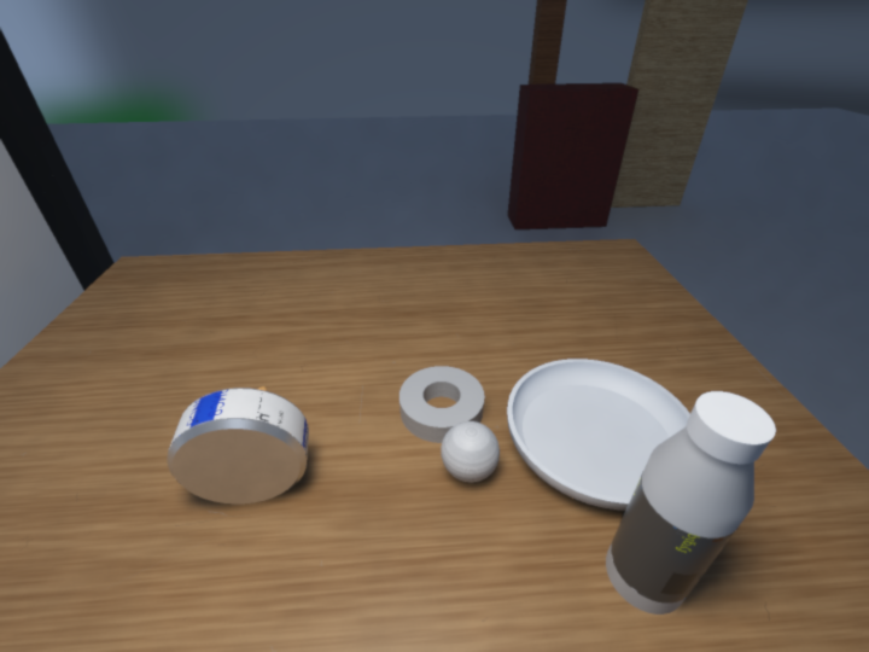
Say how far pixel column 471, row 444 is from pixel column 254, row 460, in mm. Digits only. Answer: 143
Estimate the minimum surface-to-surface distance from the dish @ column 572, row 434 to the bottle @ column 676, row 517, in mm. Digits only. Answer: 8
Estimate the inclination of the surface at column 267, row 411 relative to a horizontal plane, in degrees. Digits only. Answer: 35
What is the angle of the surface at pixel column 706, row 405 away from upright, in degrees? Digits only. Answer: 90
